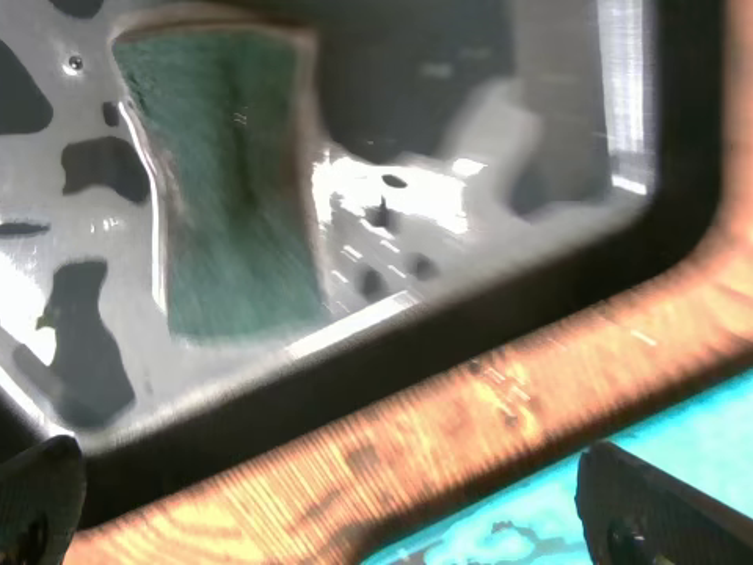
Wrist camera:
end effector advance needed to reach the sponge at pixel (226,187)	2.8 inches
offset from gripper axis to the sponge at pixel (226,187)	left: 1.1 inches, up: 1.3 inches
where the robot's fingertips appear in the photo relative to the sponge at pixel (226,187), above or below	below
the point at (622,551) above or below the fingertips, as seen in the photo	below
